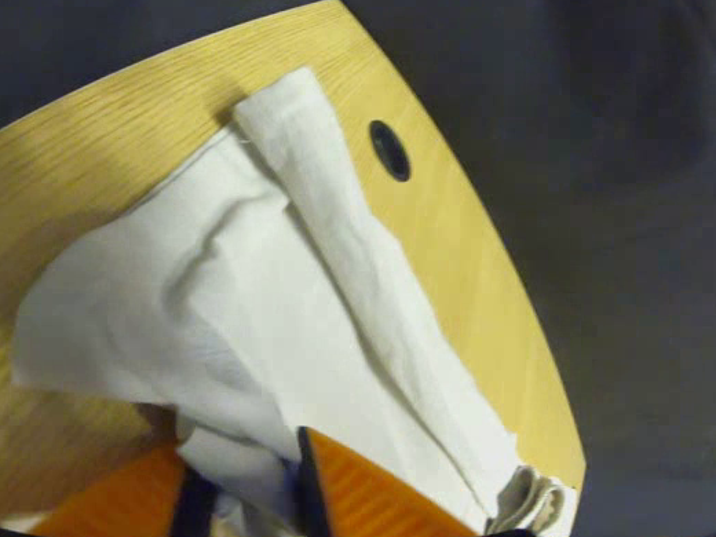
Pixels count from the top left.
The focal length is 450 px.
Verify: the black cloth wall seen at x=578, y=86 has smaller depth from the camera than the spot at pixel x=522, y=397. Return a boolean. True
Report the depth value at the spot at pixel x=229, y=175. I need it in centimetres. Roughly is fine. It's about 17 centimetres away.
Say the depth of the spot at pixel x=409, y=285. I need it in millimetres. It's roughly 221 millimetres from the lens.
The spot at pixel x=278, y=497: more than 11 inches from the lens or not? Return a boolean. False
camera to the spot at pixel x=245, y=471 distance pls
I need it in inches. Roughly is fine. The depth is 4 inches.
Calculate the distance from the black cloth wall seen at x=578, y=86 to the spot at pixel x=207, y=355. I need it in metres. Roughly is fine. 0.41 metres or so.
